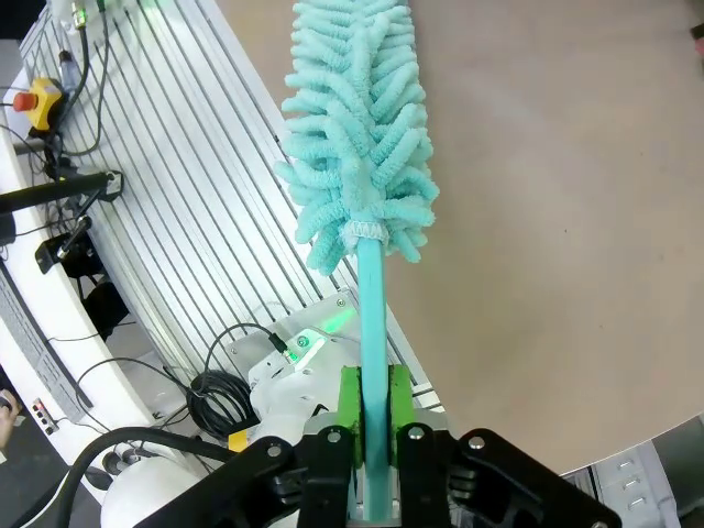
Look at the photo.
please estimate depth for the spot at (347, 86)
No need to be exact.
14 centimetres

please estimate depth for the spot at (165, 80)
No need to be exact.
51 centimetres

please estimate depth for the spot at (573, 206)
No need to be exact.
30 centimetres

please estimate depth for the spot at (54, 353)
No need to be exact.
63 centimetres

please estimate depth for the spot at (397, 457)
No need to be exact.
10 centimetres

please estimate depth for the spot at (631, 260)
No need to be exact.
30 centimetres

